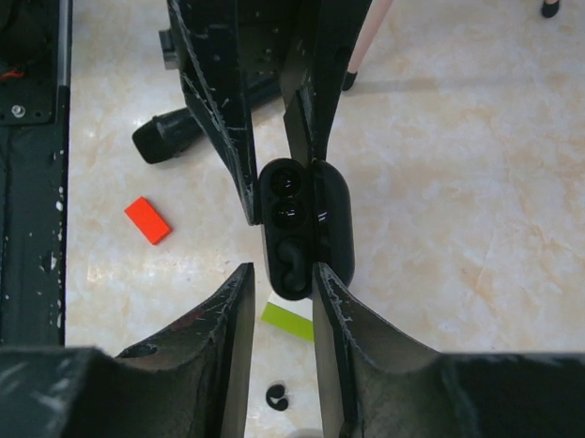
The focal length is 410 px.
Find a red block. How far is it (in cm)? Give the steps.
Position in the image: (141, 212)
Opposite edges: (133, 202), (162, 237)
Apparent span = sqrt((162 - 133)**2 + (237 - 202)**2) = 45 px
Actual span ~ 5.1 cm
Depth = focal length * actual span / apparent span = 410 * 5.1 / 45 = 46.5 cm
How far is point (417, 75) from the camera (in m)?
0.489
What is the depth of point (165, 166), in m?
0.463
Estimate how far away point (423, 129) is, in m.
0.478
